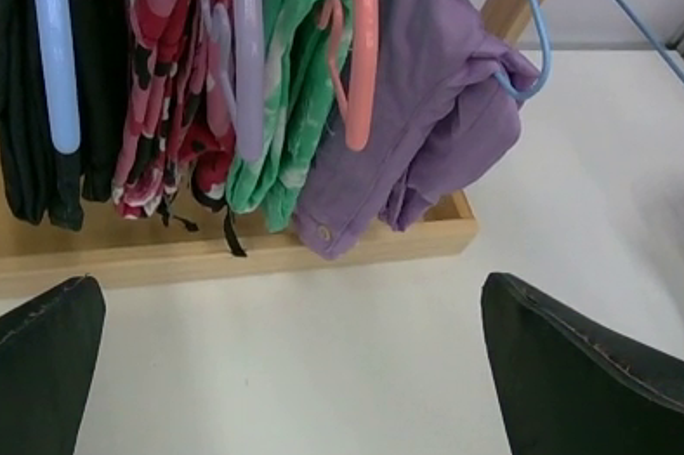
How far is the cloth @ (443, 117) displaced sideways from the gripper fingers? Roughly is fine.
4in to the right to line up with the cloth @ (443, 117).
